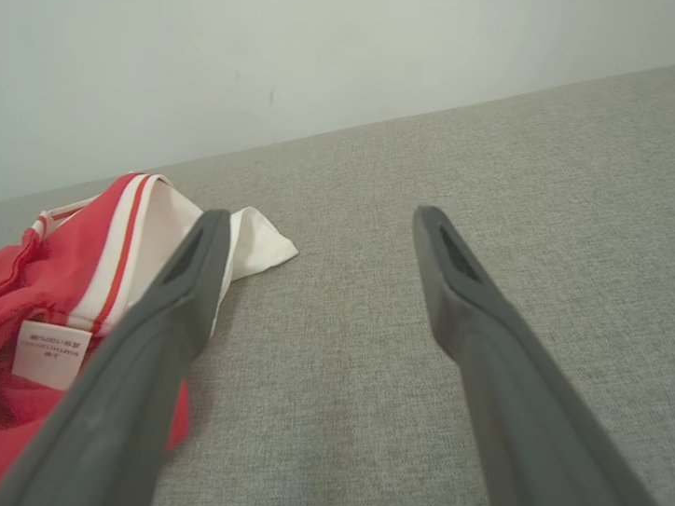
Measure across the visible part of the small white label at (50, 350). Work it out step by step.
Actual span ≈ 2.7 cm
Edge pixels: (43, 383), (57, 325)
Apparent span = √((57 - 43)² + (383 - 325)²) = 60 px
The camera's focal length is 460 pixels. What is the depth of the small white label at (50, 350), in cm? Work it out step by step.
Distance = focal length · actual span / apparent span = 460 · 2.7 / 60 = 20.7 cm
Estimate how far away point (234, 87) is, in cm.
56.8
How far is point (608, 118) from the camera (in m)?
0.331
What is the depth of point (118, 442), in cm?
6.1
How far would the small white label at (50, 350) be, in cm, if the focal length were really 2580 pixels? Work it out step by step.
Distance = focal length · actual span / apparent span = 2580 · 2.7 / 60 = 116.1 cm
